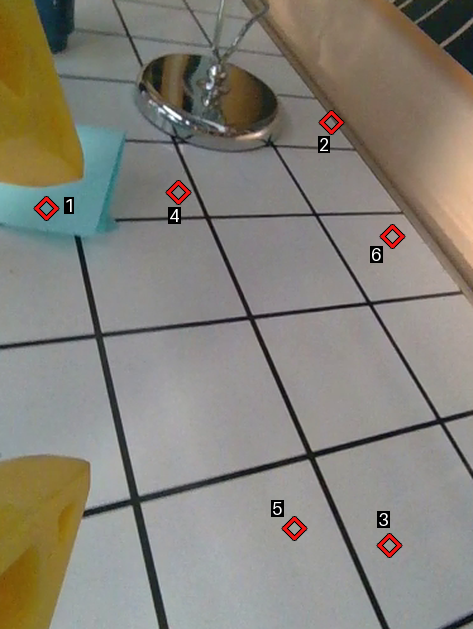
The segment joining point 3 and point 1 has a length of 301 mm.
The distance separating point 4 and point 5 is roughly 264 mm.
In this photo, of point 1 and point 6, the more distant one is point 6.
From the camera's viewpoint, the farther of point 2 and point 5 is point 2.
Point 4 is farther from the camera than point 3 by 137 mm.
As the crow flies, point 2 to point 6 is 184 mm.
